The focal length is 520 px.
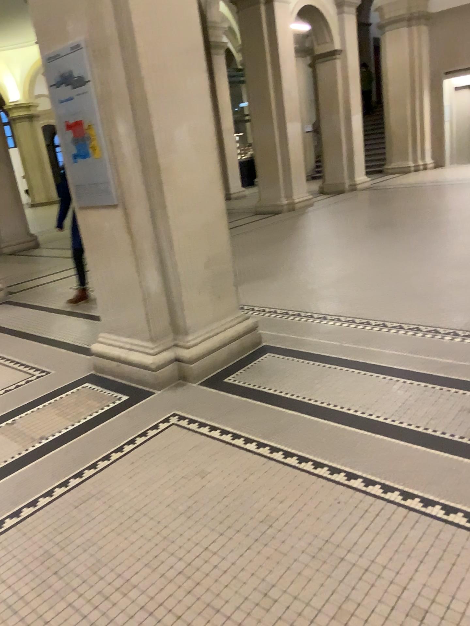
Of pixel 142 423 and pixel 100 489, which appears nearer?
pixel 100 489

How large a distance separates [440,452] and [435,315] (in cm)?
180

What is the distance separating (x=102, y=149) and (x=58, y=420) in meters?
1.63

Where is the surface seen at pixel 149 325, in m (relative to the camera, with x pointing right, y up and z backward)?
(-0.55, -0.12, -3.37)

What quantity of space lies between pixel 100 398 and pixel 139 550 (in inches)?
57.6

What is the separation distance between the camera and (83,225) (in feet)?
11.1

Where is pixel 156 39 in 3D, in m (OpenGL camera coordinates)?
(-0.44, 1.53, -2.96)

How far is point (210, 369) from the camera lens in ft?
11.3

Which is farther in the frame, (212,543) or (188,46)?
(188,46)

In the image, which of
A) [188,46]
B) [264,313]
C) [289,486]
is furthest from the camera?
[264,313]

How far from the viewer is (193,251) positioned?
3340 millimetres

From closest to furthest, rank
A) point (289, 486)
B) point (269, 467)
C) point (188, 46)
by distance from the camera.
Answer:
point (289, 486) < point (269, 467) < point (188, 46)

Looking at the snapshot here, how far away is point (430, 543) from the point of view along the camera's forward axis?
5.86 ft

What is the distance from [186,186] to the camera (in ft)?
10.6

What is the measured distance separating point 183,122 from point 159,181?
42 centimetres

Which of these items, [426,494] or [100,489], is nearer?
[426,494]

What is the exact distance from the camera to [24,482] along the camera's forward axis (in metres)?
2.48

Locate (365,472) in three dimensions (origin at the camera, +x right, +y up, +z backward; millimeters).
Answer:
(559, -709, -2209)

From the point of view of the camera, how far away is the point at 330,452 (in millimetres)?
2385

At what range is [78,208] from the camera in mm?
3326

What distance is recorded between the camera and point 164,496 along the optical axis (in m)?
2.24

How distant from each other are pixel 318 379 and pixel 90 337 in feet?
7.56

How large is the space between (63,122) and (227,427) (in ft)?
6.85
